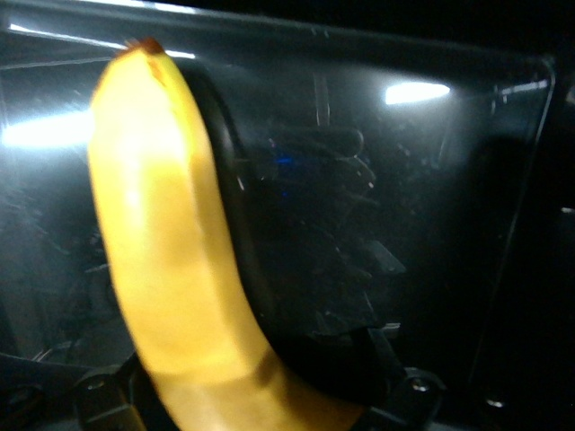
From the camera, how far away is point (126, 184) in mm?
98

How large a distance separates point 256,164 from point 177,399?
0.083 m

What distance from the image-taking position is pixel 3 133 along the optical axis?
0.132m

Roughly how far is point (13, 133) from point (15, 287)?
6.4cm

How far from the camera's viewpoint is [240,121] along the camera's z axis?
12.8 centimetres

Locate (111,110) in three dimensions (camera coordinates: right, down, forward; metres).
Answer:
(-0.051, -0.031, 0.098)

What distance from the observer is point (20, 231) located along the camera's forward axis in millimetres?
140

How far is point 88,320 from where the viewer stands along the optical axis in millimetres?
148

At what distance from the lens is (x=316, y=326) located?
144mm

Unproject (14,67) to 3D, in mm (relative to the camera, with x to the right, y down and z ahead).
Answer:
(-101, -56, 127)

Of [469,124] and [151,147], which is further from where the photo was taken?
[469,124]

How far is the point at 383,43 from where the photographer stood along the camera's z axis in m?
0.120

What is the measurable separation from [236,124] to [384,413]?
0.103 meters

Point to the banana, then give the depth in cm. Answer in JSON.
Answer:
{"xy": [171, 268], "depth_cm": 10.0}

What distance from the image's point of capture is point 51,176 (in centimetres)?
13.5

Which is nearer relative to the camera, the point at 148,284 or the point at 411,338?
the point at 148,284

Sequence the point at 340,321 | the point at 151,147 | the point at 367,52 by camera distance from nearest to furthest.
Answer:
1. the point at 151,147
2. the point at 367,52
3. the point at 340,321
